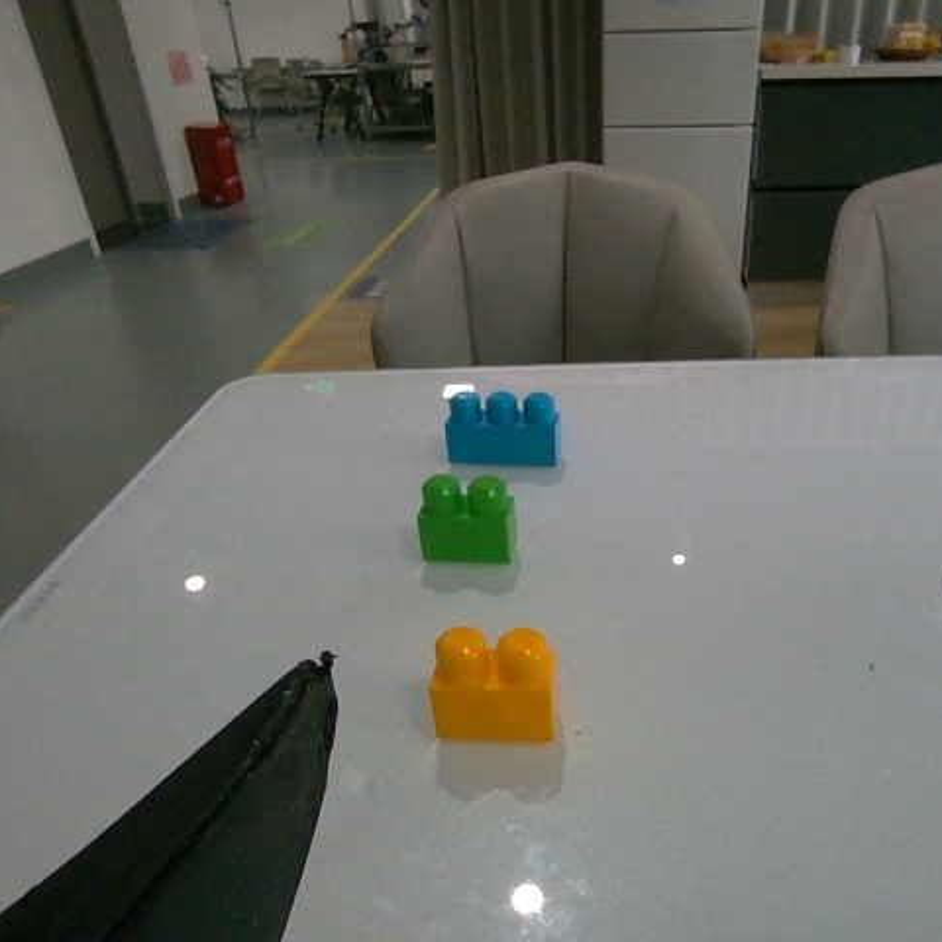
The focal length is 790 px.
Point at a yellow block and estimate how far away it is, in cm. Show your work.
Position in the image: (493, 683)
Opposite edges: (430, 684), (556, 684)
Size in the image = 556 − 430 = 126 px
Real size ≈ 6.5 cm
Depth = focal length × real size / size in the image = 790 × 6.5 / 126 = 40.8 cm
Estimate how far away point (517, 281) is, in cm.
102.0
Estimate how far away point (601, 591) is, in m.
0.53
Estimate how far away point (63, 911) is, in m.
0.06
